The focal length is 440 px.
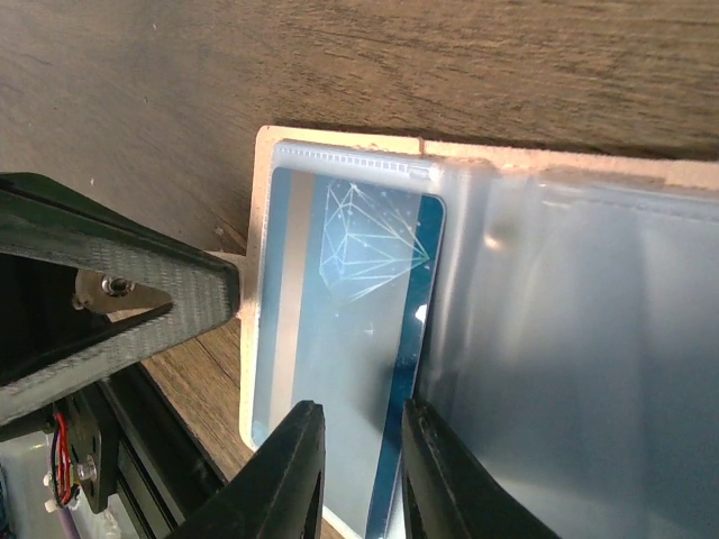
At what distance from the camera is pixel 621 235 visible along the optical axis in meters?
0.068

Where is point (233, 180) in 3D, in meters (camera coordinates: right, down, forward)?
(-0.041, -0.030, 0.145)

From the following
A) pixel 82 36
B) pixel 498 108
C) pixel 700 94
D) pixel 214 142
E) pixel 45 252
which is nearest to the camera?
pixel 700 94

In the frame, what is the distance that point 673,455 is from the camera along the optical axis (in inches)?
2.54

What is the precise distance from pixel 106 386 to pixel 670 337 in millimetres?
279

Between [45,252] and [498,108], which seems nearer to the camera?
[498,108]

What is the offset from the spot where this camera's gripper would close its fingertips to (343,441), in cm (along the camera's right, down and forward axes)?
(-0.5, 1.0, 1.6)

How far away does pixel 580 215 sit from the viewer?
72mm

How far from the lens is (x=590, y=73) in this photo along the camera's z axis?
0.070m

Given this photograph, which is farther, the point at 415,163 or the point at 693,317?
the point at 415,163

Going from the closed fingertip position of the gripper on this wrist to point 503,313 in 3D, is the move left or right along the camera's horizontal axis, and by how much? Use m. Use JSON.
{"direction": "right", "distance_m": 0.026}

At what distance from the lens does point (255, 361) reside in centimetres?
13.7

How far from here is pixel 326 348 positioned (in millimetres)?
112

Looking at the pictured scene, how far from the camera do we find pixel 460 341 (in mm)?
87

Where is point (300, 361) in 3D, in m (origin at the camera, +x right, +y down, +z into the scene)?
(-0.016, 0.025, 0.120)

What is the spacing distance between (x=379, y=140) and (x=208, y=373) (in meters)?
0.117

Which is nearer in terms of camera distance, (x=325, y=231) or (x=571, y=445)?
(x=571, y=445)

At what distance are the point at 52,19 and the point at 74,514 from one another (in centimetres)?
34.0

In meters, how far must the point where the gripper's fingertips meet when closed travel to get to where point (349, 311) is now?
0.026

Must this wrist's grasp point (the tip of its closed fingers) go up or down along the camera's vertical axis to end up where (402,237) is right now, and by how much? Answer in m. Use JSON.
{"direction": "up", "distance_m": 0.041}

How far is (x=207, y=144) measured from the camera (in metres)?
0.155

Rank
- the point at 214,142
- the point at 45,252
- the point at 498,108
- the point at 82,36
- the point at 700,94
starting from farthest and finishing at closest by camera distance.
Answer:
the point at 82,36 → the point at 214,142 → the point at 45,252 → the point at 498,108 → the point at 700,94

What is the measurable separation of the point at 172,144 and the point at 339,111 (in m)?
0.095

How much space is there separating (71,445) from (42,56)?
10.25 inches

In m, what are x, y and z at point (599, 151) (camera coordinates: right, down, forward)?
(0.039, -0.019, 0.071)

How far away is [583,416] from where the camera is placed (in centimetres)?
7.3
